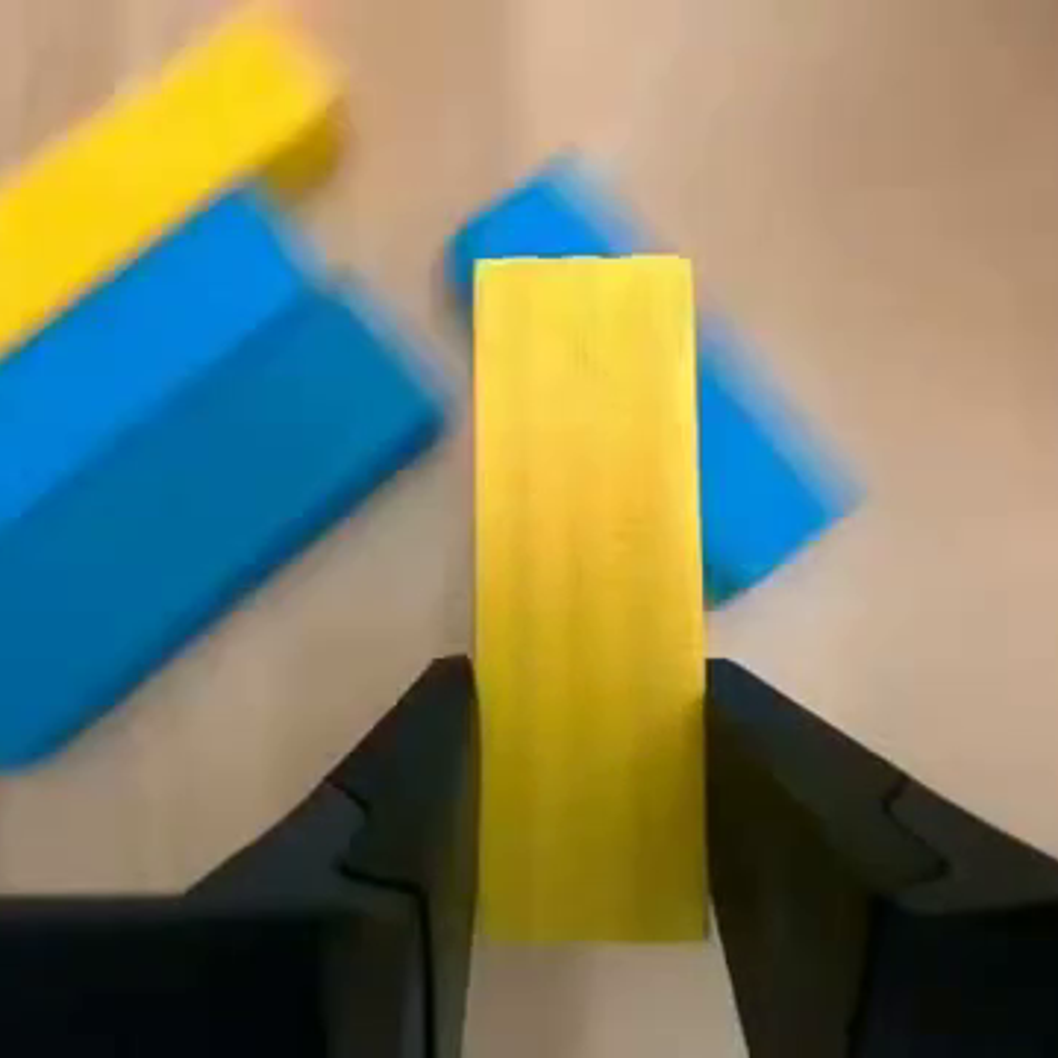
Between the yellow block at 592,633 and the blue block at 51,621, which would max() with key set to pixel x return, the blue block at 51,621 or the yellow block at 592,633?
(A) the blue block
(B) the yellow block
Answer:
B
If the robot visits the yellow block at 592,633 first and then the blue block at 51,621, which way does it travel between them, right or left?
(A) right
(B) left
Answer:
B
If the true camera distance of the blue block at 51,621 were mistakenly recorded as the distance of the yellow block at 592,633, would the recorded value for the yellow block at 592,633 be too high or too low?
(A) too low
(B) too high
Answer:
B
